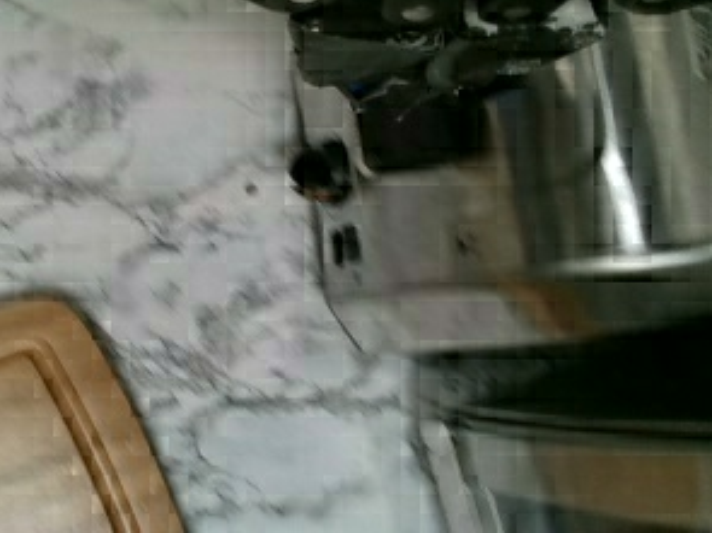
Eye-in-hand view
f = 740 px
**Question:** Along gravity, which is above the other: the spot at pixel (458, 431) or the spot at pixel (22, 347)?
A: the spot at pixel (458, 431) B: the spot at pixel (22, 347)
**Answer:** A

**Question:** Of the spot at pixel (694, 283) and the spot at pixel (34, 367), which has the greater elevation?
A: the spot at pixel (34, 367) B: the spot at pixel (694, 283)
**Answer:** B

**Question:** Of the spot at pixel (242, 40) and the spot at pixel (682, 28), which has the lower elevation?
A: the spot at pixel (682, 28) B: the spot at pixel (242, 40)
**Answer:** B

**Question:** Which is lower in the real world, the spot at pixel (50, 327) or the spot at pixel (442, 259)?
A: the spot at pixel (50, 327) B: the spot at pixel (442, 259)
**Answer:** A

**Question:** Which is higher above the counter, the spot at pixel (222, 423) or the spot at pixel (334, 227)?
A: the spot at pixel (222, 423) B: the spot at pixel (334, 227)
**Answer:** B

